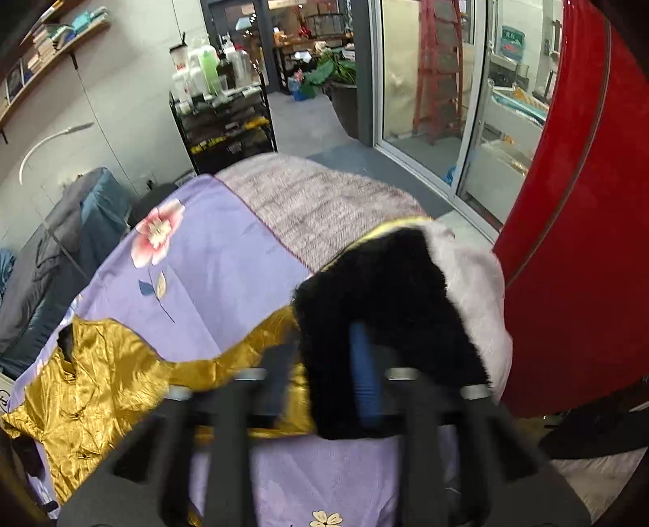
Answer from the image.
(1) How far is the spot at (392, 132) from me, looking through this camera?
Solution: About 69.9 in.
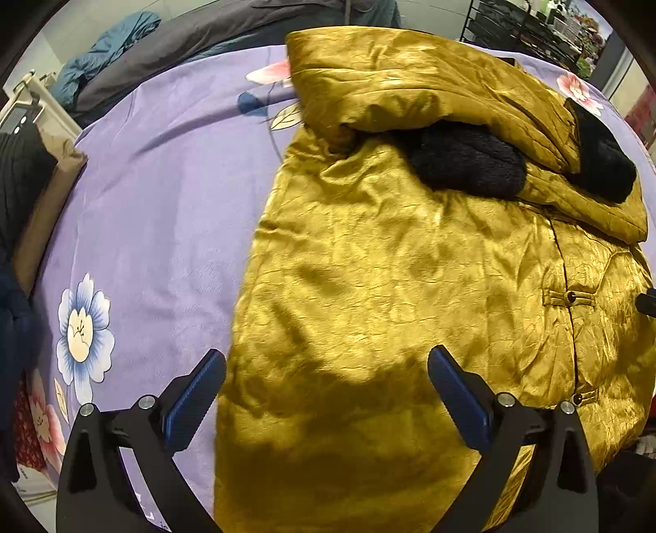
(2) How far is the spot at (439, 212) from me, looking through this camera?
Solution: About 6.5 in.
